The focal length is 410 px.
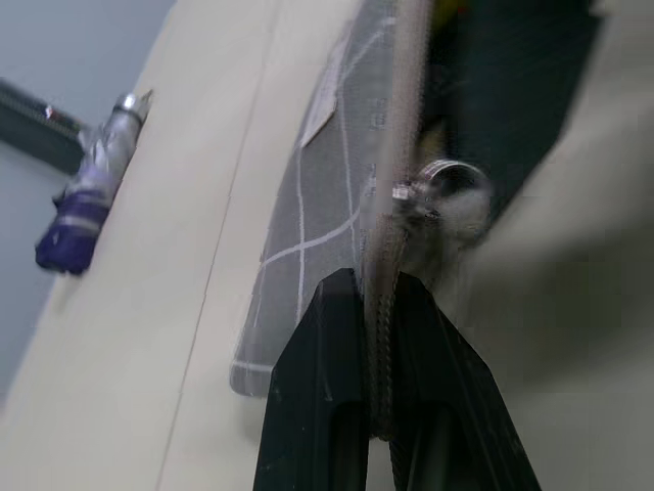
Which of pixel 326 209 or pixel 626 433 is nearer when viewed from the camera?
pixel 626 433

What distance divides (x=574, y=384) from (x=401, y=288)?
55mm

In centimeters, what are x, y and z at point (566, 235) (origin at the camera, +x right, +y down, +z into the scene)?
(6.6, -0.3, 11.1)

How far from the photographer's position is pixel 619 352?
93mm

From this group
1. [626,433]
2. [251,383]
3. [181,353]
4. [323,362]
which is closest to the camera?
[323,362]

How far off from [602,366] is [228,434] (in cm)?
14.2

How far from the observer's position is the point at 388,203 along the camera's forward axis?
0.229 ft

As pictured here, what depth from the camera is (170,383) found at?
23.0 centimetres

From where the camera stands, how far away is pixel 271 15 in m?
0.36

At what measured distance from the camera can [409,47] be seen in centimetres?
6.9

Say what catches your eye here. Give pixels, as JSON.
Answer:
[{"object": "small metal ring", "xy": [440, 182]}]

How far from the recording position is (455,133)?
6.7 cm

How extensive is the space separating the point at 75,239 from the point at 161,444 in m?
0.32

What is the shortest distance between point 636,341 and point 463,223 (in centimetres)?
5.8

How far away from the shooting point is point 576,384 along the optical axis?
0.10 m

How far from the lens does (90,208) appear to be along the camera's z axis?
1.489 feet

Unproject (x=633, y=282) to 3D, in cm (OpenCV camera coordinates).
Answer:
(7.5, 0.9, 9.8)

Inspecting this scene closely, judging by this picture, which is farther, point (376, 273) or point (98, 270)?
point (98, 270)
